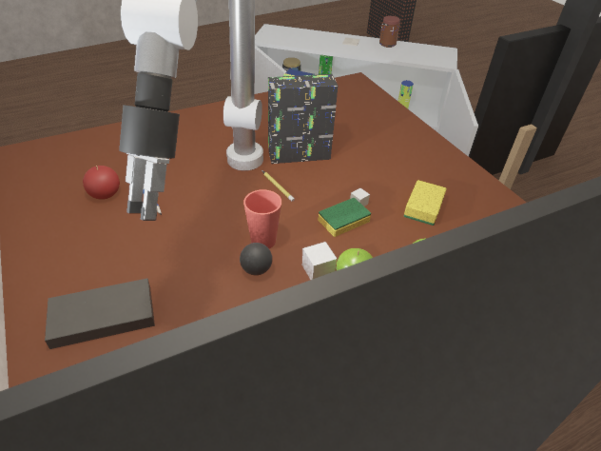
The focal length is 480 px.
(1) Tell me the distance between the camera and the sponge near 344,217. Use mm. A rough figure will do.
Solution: 1036 mm
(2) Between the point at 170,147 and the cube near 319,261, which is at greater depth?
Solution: the cube near 319,261
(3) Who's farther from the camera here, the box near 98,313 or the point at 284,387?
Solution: the box near 98,313
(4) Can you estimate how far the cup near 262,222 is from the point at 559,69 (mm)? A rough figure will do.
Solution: 2144 mm
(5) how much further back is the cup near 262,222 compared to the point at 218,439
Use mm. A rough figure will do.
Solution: 506 mm
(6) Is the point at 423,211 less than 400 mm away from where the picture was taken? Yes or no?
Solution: no
